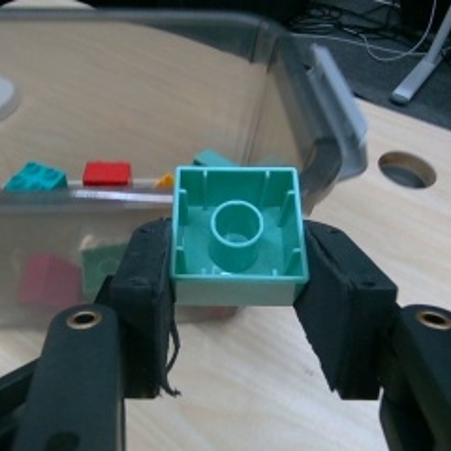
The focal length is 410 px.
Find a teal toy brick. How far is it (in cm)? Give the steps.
Pixel: (38, 177)
Opposite edges: (12, 176), (66, 176)
Span in pixels = 66 - 12 = 54 px
Physical span: about 3.8 cm
Distance = focal length * physical span / span in pixels = 410 * 3.8 / 54 = 28.9 cm
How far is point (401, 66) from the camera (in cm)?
177.2
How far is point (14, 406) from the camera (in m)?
0.061
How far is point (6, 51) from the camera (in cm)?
25.7
